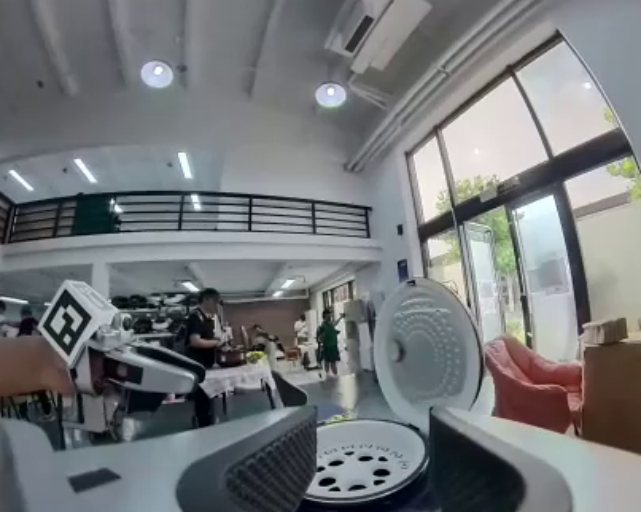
### Next, the distance between the point at (x=233, y=148) and the point at (x=339, y=411).
A) 2.6 m B) 5.0 m
B

### Next, the distance between the point at (x=369, y=169) and the point at (x=371, y=253).
A) 2.0 m B) 9.4 m C) 3.3 m D) 5.6 m
A

### Next, the distance between the point at (x=382, y=333) and the point at (x=334, y=252).
A) 6.7 m B) 2.5 m C) 4.1 m D) 1.6 m
C

